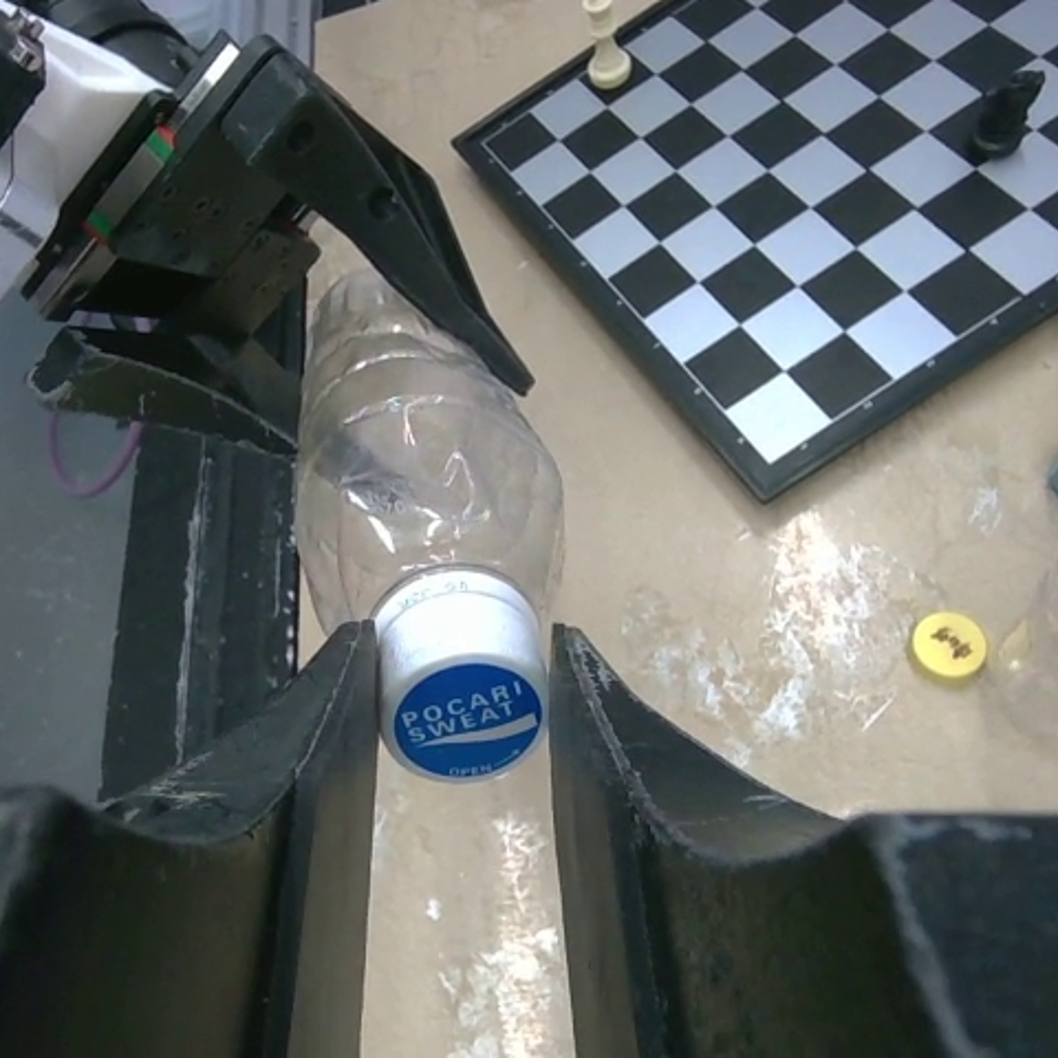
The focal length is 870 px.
Input: Which is wider when you consider the real objects, the bottle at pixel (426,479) or the yellow cap at pixel (951,644)?
Output: The bottle.
Input: For the yellow cap at pixel (951,644) to reach the bottle, which vertical direction in the image does it need to move?
Output: Up.
Input: I'm trying to figure out the layout here. Is the yellow cap at pixel (951,644) on the left or the right of the white cap at pixel (461,633) in the photo?
Output: Right.
Input: Moving the bottle horizontally to reach the yellow cap at pixel (951,644): right or left?
Output: Right.
Input: How does the yellow cap at pixel (951,644) compare with the bottle in distance from the camera? Answer closer or farther.
Output: Farther.
Input: quick depth q: does the white cap at pixel (461,633) need to go farther from the cam or closer to the cam to get to the yellow cap at pixel (951,644)?
Output: Farther.
